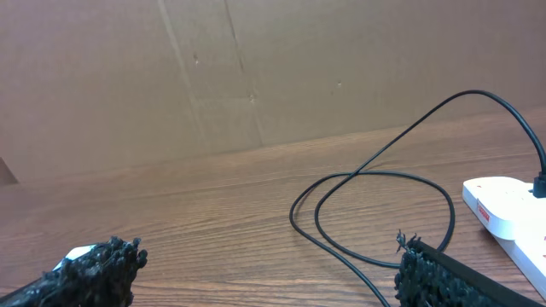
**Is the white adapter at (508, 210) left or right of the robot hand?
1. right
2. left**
1

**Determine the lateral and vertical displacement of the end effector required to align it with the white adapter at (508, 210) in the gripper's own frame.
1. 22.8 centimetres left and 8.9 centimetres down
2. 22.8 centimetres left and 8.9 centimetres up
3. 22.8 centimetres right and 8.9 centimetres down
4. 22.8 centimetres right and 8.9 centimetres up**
3

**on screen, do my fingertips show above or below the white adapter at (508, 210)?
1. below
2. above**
1

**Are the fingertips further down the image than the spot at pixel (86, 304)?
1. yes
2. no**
2

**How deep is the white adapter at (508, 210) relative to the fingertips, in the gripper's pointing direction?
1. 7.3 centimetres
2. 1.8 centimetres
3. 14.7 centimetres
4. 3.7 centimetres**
3

